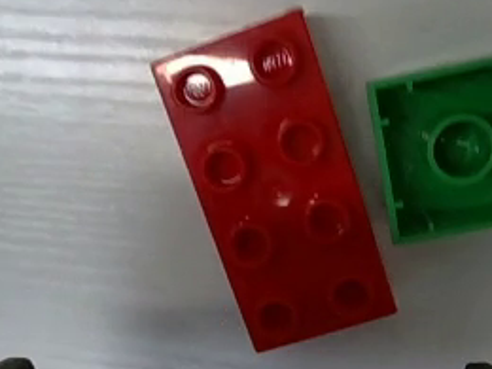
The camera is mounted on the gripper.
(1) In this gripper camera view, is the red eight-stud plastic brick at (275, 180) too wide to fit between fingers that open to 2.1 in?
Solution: no
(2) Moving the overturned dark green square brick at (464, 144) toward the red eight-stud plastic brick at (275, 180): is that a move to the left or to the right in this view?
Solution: left
